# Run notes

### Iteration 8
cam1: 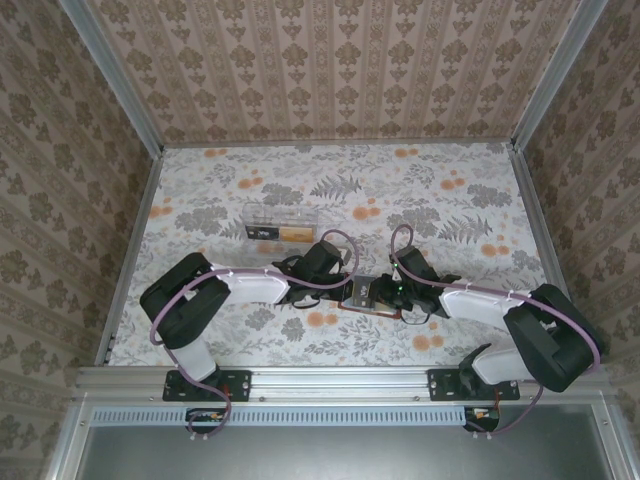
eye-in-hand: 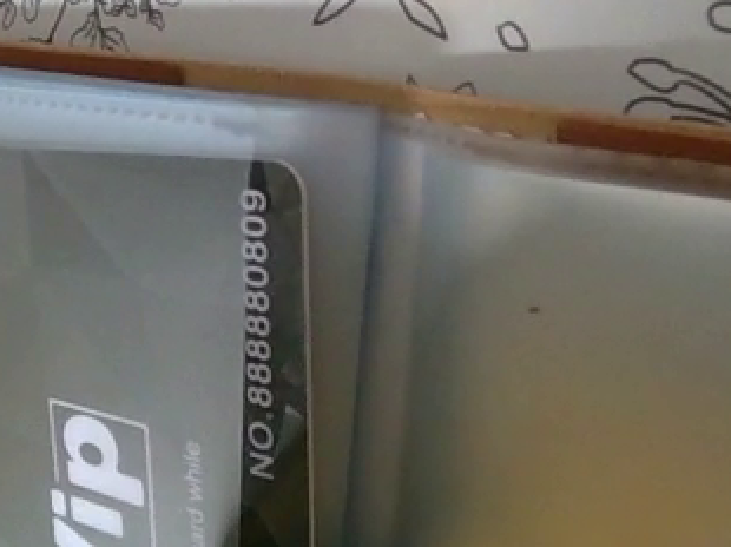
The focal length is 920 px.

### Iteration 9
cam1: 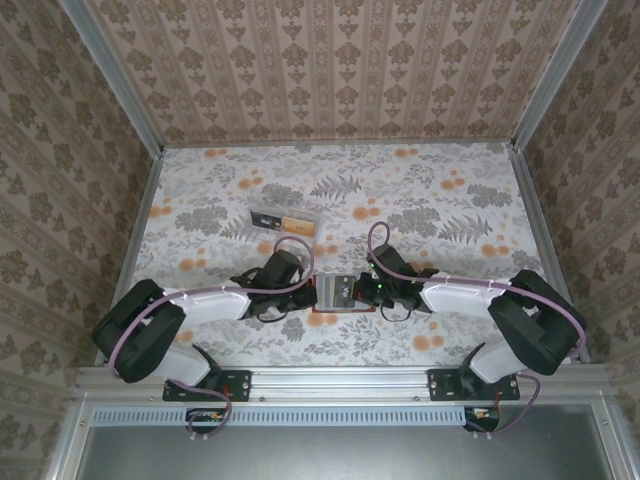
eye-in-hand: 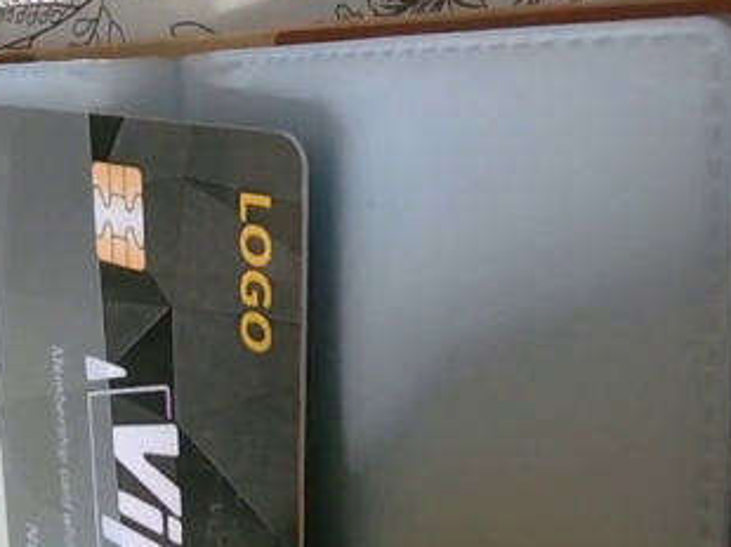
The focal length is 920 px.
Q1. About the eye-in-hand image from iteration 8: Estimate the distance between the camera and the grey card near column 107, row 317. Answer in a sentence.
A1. The range from the camera to the grey card near column 107, row 317 is 0.10m.

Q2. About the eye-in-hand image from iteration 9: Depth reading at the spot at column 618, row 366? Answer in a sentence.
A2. The scene depth at the spot at column 618, row 366 is 0.07m.

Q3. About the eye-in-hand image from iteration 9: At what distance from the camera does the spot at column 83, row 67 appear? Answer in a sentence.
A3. The spot at column 83, row 67 is at a depth of 0.09m.

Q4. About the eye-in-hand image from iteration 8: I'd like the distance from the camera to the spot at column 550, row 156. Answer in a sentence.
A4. Along the camera's viewing axis, the spot at column 550, row 156 is 0.08m out.

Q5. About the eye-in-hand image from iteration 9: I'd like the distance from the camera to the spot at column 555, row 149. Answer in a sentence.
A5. Measured from the camera, the spot at column 555, row 149 is 0.07m away.

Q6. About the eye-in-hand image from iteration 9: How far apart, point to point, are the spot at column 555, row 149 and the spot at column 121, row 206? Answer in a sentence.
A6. As the crow flies, the spot at column 555, row 149 to the spot at column 121, row 206 is 0.05m.

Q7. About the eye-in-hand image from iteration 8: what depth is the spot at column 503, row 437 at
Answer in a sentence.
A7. The spot at column 503, row 437 appears at a camera distance of 0.08m.

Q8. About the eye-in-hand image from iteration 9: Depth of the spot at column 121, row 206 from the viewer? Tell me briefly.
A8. The depth of the spot at column 121, row 206 is 0.09m.

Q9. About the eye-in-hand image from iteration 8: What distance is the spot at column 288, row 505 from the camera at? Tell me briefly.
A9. The spot at column 288, row 505 sits 0.09m from the camera.

